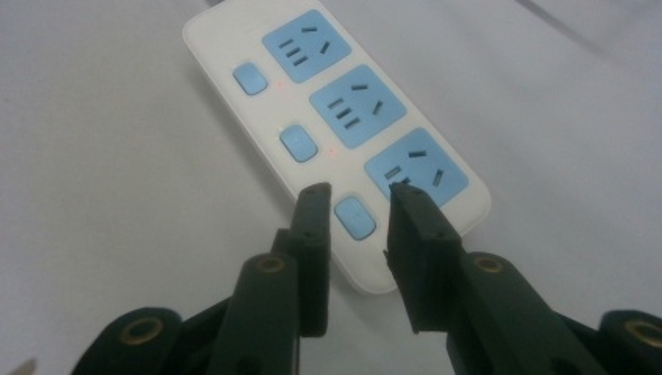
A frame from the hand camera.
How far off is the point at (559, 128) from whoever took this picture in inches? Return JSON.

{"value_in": 7.4}

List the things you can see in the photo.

I can see a white power strip with blue sockets and switches on a pale surface, and the dark jaws of a gripper.

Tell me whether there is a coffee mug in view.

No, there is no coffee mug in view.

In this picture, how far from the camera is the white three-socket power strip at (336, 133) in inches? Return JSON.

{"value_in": 6.1}

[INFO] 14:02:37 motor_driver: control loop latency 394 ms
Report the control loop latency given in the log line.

The control loop latency is 394 ms.

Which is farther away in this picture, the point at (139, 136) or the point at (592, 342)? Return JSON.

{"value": "point at (139, 136)"}

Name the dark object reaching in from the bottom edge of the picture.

It is a dark two-fingered gripper.

